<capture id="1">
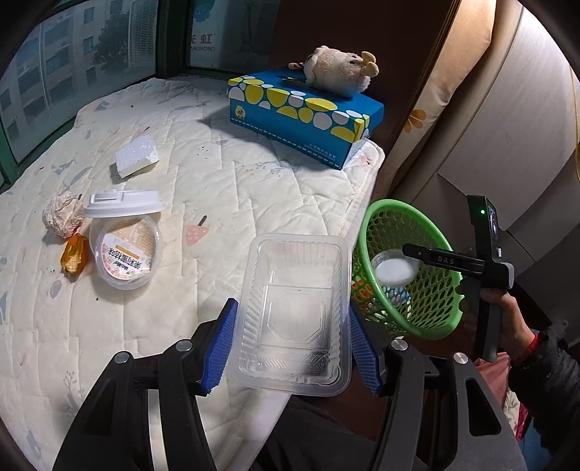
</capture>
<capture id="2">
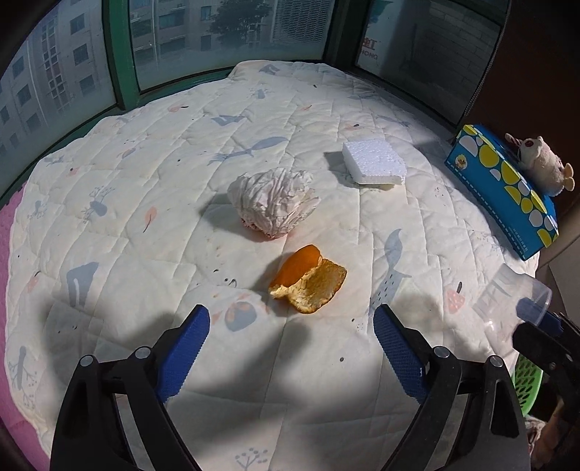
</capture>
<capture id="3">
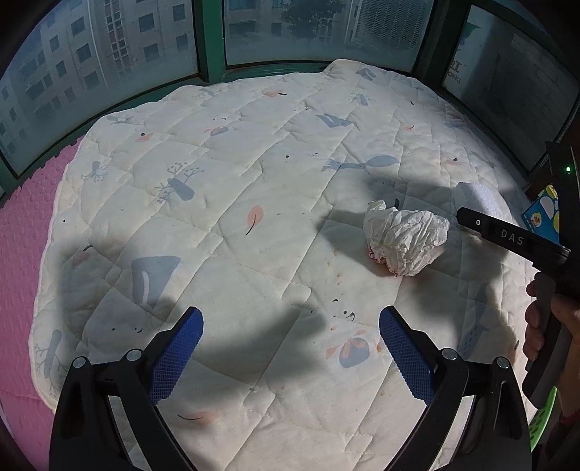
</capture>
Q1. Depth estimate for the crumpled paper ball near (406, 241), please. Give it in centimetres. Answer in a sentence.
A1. Relative to the camera, the crumpled paper ball near (406, 241) sits at a depth of 12.9 centimetres.

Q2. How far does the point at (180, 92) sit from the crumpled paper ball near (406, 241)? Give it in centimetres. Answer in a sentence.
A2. The distance from the crumpled paper ball near (406, 241) to the point at (180, 92) is 41.2 centimetres.

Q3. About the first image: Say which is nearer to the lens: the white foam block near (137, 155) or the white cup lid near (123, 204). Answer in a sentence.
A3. Between the white foam block near (137, 155) and the white cup lid near (123, 204), the one closer to the camera is the white cup lid.

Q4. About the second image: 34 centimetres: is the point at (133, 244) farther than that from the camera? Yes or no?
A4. no

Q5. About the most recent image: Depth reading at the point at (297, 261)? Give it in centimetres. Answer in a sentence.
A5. The z-distance from the camera to the point at (297, 261) is 16.4 centimetres.

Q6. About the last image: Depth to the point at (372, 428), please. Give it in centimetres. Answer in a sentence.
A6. The point at (372, 428) lies at roughly 10.7 centimetres from the camera.

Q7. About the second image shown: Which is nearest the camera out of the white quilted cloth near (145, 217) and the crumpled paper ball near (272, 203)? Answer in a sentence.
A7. Between the white quilted cloth near (145, 217) and the crumpled paper ball near (272, 203), the lens is nearest to the crumpled paper ball.

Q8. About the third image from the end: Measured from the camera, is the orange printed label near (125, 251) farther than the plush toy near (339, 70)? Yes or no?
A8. no

